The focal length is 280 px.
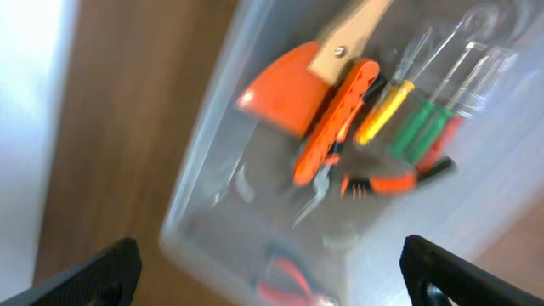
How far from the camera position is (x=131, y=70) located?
13.37 inches

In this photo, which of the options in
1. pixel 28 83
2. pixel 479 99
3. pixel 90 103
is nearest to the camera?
pixel 479 99

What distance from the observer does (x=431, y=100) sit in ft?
0.829

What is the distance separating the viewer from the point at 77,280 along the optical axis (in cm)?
6.6

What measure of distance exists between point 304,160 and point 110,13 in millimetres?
290

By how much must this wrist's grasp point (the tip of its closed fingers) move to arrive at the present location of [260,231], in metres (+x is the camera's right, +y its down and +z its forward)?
(-0.015, 0.064, 0.251)

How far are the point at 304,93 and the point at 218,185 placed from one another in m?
0.167

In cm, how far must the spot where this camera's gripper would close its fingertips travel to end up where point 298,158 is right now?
18.9

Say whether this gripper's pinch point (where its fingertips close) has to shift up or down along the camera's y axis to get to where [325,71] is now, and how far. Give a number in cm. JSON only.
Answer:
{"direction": "up", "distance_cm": 10.6}

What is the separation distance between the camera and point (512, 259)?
0.270 meters

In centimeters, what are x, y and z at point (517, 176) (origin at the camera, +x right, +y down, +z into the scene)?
(22.4, 2.1, 25.0)

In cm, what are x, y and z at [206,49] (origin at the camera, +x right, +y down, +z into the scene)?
(-7.3, -11.5, 30.4)

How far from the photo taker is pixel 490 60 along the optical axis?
232 millimetres

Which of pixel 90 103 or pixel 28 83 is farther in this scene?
pixel 90 103

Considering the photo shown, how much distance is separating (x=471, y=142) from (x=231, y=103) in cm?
24.2

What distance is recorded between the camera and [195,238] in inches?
15.05

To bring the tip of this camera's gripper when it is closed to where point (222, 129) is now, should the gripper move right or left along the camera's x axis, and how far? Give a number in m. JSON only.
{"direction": "left", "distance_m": 0.058}

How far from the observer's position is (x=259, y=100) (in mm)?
247

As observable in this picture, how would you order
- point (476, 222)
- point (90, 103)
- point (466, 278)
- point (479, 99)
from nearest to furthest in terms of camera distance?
point (466, 278) < point (479, 99) < point (476, 222) < point (90, 103)

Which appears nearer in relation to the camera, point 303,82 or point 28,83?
point 303,82

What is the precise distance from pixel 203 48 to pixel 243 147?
11.8 cm

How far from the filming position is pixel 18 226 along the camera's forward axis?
43.5 cm

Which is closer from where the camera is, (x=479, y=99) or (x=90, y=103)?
(x=479, y=99)

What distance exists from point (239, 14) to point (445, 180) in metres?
0.266

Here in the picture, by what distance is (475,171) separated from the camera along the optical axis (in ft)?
0.848

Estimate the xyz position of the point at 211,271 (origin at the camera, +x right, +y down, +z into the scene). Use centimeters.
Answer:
(-8.7, 16.7, 39.0)

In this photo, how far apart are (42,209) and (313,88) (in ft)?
1.633
